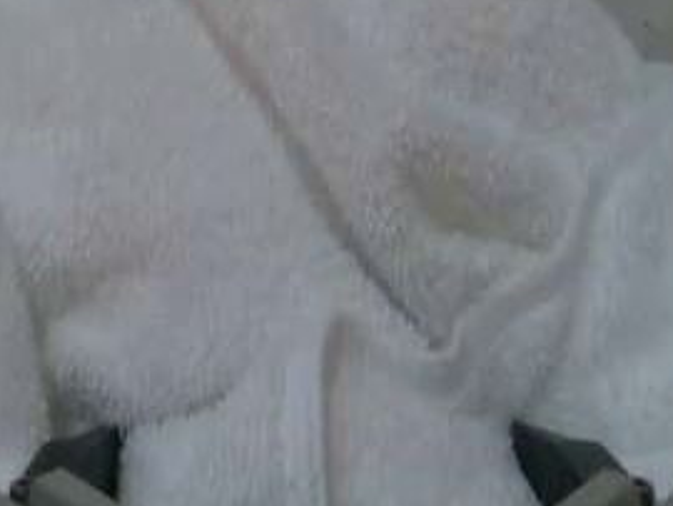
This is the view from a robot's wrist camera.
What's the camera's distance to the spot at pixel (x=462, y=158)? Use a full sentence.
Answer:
The spot at pixel (x=462, y=158) has a depth from the camera of 21.5 cm.
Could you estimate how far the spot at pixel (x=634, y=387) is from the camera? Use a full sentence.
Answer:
The spot at pixel (x=634, y=387) appears at a camera distance of 19.9 cm.
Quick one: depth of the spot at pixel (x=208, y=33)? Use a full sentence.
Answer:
Seen from the camera, the spot at pixel (x=208, y=33) lies at a depth of 22.1 cm.
